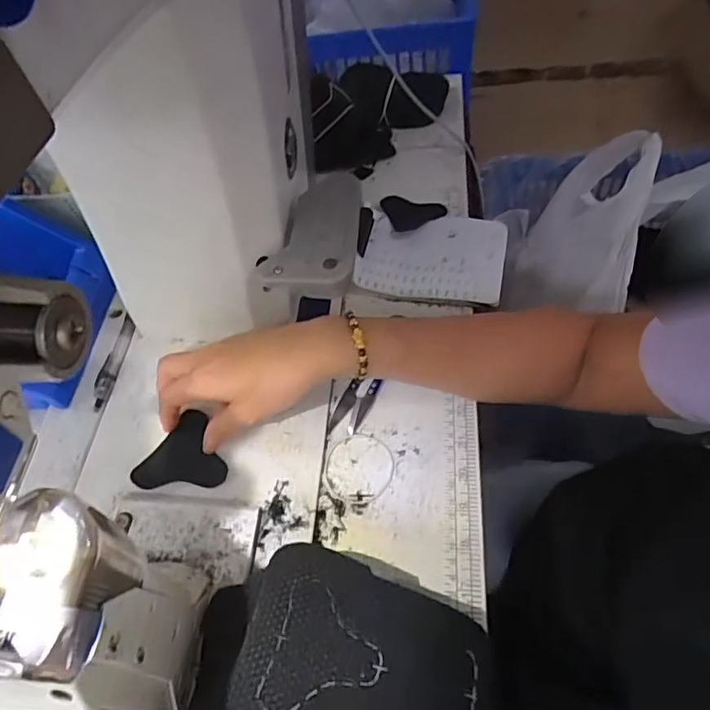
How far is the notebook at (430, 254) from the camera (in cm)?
50.7
